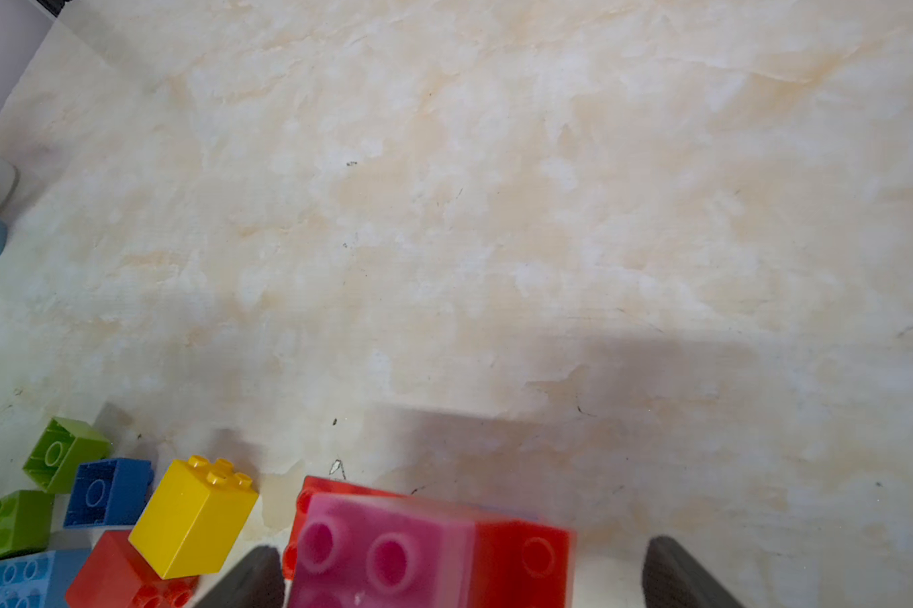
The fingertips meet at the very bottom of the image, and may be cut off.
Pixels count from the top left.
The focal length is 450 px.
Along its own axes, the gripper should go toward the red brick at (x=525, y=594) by 1.6 centimeters to the right and 3.3 centimeters down.
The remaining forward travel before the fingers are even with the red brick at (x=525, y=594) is 1.6 centimeters.
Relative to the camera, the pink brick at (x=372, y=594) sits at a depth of 8.3 centimeters.
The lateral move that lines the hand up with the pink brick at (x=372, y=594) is 1.7 centimeters to the left.
